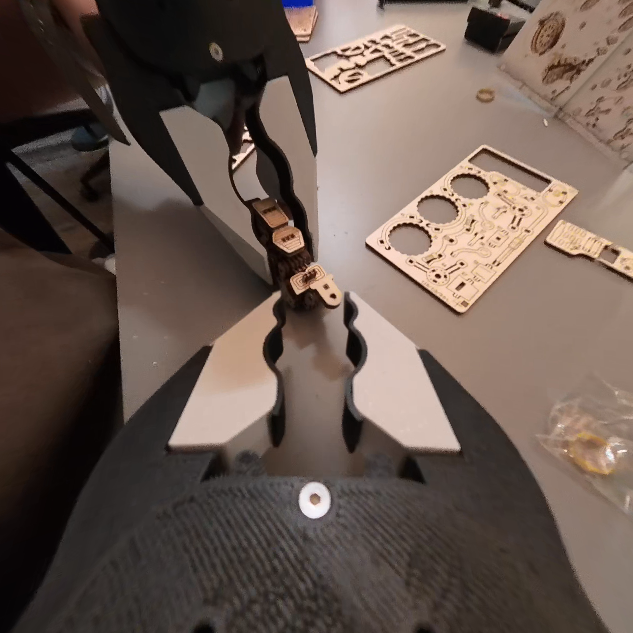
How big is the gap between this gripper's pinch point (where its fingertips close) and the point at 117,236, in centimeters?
19.5

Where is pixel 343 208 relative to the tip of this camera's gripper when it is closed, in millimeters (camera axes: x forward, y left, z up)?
(78, -24, 80)

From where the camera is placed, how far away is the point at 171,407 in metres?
0.072

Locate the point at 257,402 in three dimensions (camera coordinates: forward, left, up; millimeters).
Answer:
(73, 16, -24)

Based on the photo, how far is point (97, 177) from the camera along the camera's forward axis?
1347mm

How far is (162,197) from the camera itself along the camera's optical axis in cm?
24.7

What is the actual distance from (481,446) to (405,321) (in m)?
0.124

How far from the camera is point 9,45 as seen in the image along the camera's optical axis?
0.166m

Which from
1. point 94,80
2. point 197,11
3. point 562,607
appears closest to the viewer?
point 562,607

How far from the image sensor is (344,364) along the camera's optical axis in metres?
0.171

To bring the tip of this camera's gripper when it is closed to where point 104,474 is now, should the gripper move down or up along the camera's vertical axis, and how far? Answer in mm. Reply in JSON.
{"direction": "down", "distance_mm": 49}

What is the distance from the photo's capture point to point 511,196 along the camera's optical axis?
8.82 inches

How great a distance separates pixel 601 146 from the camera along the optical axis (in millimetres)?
245

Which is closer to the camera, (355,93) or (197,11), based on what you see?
(197,11)

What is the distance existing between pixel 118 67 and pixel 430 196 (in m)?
0.216

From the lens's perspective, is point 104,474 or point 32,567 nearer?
point 104,474

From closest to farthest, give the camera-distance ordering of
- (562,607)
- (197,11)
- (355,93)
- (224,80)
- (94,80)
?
(562,607)
(197,11)
(224,80)
(94,80)
(355,93)

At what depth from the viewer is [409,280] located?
0.196m

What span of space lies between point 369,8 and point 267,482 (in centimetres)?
62.4

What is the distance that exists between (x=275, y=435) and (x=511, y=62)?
42.2 centimetres

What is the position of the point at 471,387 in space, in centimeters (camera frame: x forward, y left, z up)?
(16.1, -9.4, -4.3)

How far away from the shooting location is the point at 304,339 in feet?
0.591

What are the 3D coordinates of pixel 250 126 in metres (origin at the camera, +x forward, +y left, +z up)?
(0.148, 0.037, 0.106)

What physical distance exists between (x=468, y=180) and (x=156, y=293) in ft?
0.923

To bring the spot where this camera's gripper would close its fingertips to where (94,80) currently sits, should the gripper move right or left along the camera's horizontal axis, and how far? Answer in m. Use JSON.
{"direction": "left", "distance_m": 0.148}

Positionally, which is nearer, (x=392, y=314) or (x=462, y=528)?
(x=462, y=528)

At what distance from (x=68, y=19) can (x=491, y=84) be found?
38.2 cm
